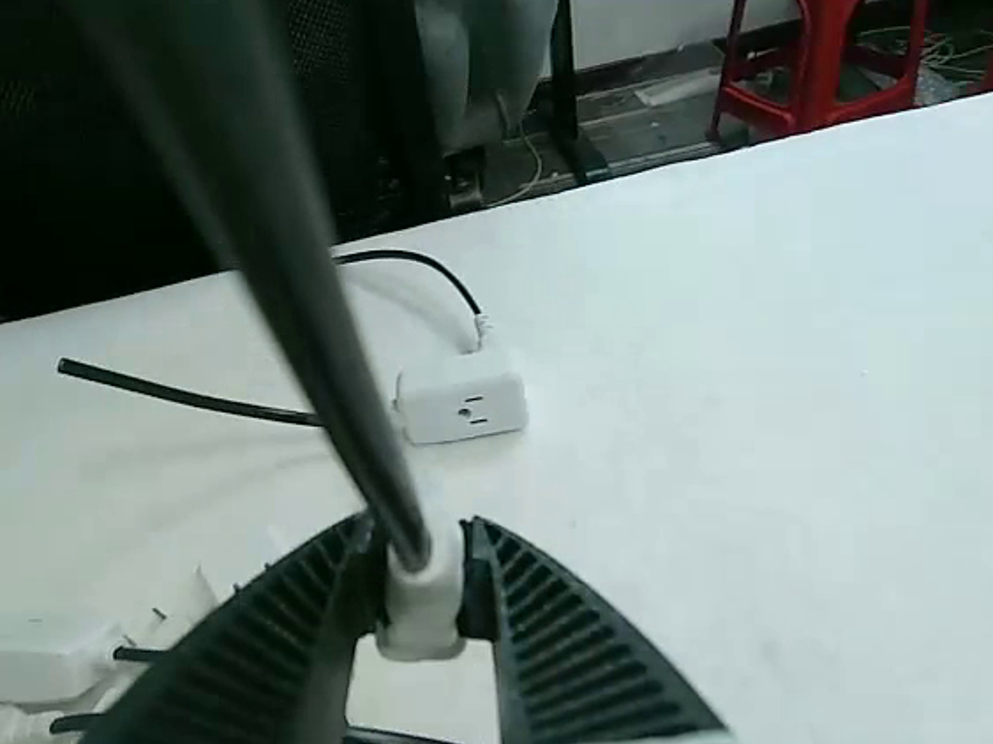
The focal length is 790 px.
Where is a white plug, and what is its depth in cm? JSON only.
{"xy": [18, 658], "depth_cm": 24.7}
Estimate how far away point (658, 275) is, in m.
0.363
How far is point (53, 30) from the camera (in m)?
0.452
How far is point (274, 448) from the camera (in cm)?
32.8
